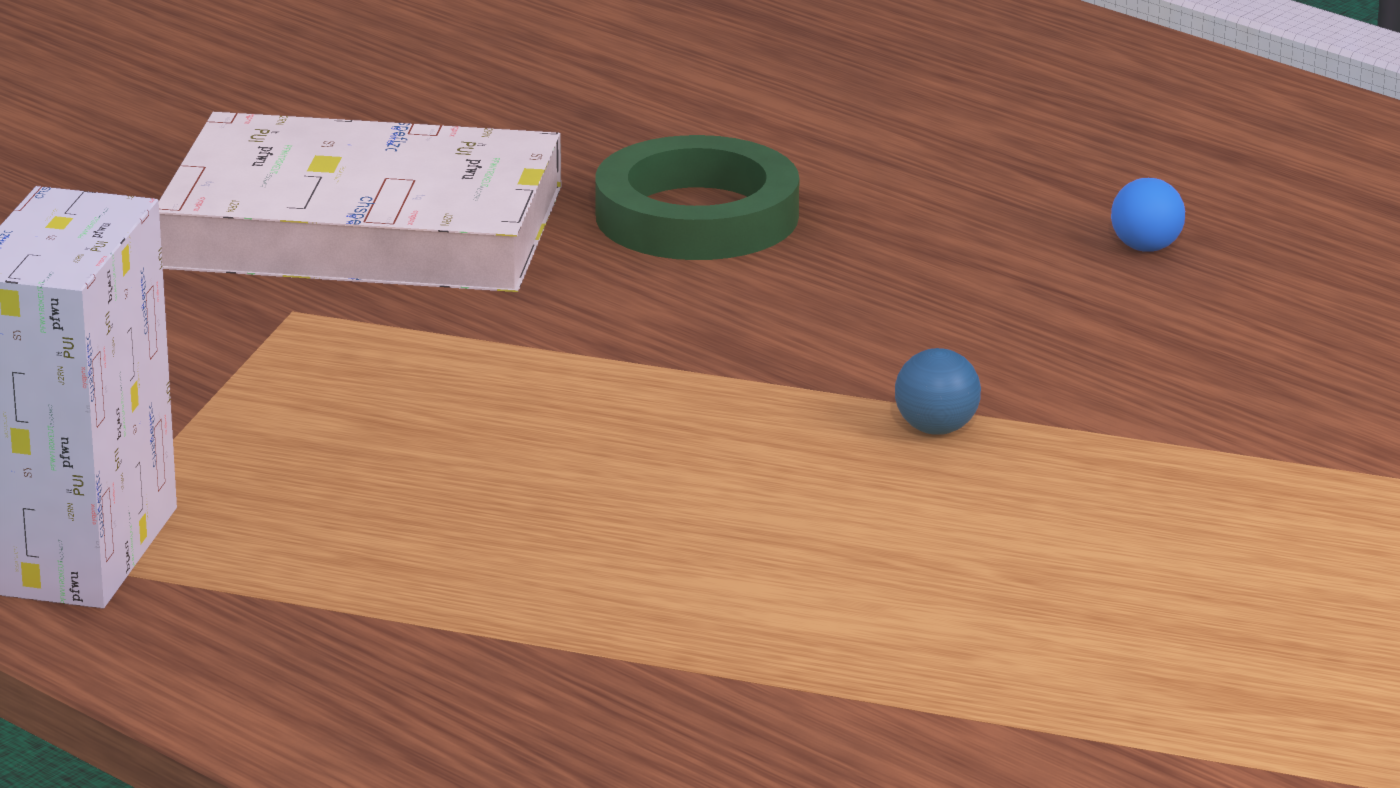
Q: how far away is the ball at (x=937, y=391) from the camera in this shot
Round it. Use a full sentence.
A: The z-distance from the camera to the ball at (x=937, y=391) is 2.2 meters.
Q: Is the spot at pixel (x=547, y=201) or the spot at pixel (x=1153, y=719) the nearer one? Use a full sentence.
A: Measured from the camera, the closer of the spot at pixel (x=547, y=201) and the spot at pixel (x=1153, y=719) is the spot at pixel (x=1153, y=719).
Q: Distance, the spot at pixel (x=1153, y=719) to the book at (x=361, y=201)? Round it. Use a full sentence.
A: The 3D distance between the spot at pixel (x=1153, y=719) and the book at (x=361, y=201) comes to 0.6 meters.
